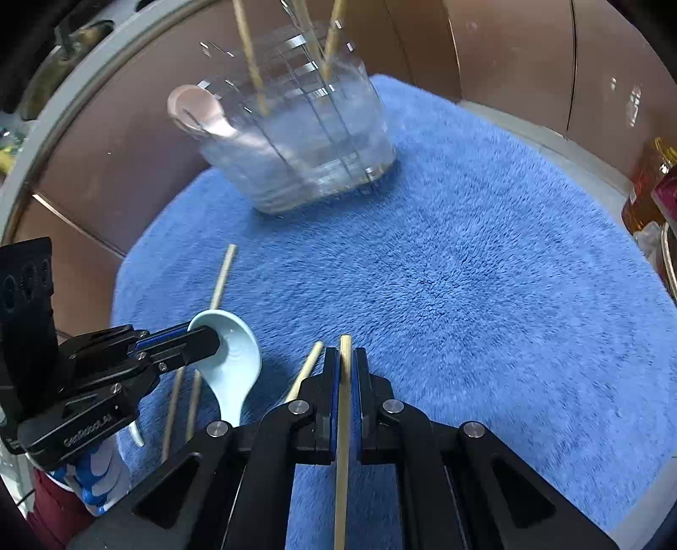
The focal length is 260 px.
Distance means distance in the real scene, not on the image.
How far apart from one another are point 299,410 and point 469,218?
15.5 cm

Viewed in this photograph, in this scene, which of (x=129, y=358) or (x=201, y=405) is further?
(x=201, y=405)

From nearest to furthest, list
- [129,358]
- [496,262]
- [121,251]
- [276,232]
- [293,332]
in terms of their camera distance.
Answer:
[129,358], [496,262], [293,332], [276,232], [121,251]

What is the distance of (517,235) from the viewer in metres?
0.14

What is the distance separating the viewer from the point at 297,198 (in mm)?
201

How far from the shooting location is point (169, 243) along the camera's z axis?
297 millimetres

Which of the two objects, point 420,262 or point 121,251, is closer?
point 420,262

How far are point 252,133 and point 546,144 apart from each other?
1.04 meters

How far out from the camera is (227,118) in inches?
5.37

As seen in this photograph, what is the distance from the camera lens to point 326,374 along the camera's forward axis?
9.7cm

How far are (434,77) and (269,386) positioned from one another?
3.104 ft

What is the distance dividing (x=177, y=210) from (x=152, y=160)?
0.411 feet

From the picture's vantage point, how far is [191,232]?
0.28 m

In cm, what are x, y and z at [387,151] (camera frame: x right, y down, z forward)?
(3.3, -10.4, 17.7)

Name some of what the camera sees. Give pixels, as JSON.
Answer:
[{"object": "chopstick", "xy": [344, 423]}]

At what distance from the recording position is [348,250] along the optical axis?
0.18 meters

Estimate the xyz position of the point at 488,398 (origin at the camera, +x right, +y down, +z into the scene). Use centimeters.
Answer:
(7.4, 5.7, 11.2)

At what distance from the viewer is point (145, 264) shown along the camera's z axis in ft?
1.02
